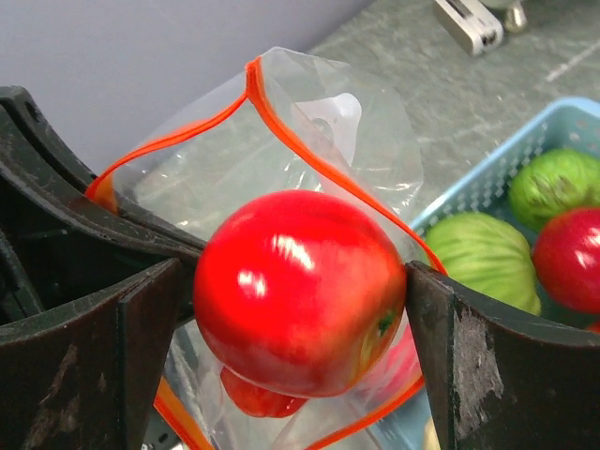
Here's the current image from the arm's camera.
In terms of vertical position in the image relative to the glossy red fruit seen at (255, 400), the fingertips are further up.
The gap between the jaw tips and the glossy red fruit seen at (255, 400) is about 6 centimeters.
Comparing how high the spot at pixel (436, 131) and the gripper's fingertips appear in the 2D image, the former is higher.
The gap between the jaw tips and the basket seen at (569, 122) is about 27 centimeters.
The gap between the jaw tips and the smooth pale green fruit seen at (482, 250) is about 15 centimeters.
